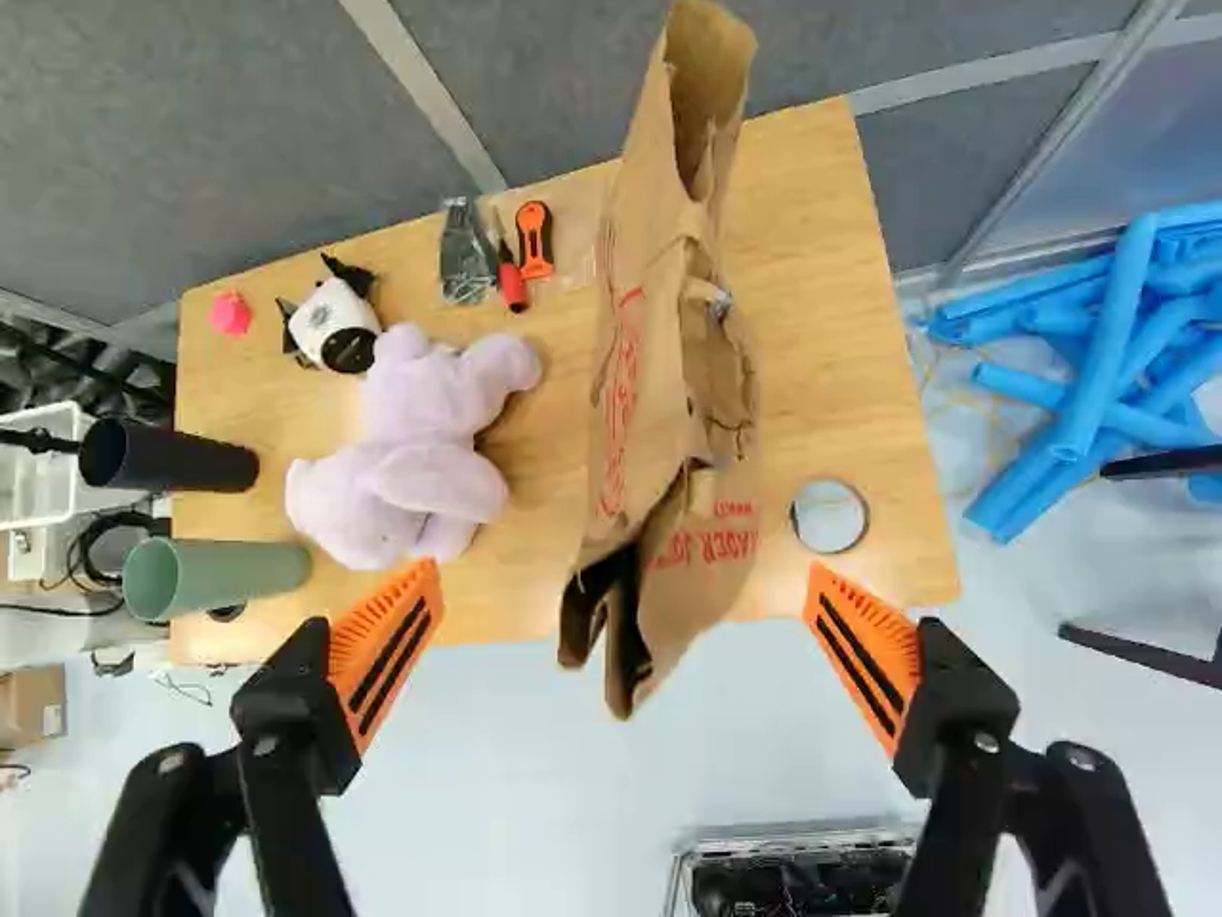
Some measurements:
Does the width of the green cup near (x=216, y=575) exceed 2 inches? (Y/N)
Answer:
Y.
The black cup near (x=168, y=455) and the table: distance (inches)?
Answer:
32.8
